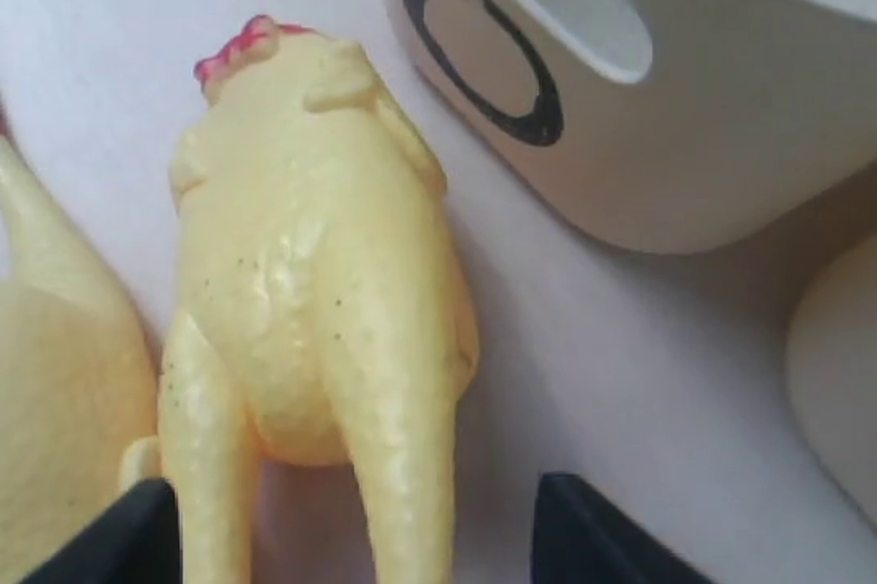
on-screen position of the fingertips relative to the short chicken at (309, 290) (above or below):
below
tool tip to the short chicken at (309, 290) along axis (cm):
7.2
